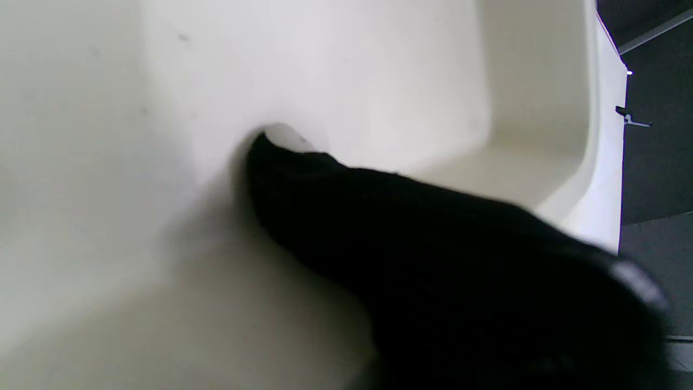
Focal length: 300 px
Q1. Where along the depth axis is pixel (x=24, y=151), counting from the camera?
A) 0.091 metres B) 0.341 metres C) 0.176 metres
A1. A

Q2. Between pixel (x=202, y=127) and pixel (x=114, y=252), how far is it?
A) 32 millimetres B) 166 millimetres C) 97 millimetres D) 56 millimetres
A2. D

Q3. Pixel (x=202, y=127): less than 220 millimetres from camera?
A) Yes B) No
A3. A

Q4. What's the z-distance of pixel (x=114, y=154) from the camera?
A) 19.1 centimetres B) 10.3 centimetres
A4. B

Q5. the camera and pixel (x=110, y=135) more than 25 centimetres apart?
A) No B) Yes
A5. A

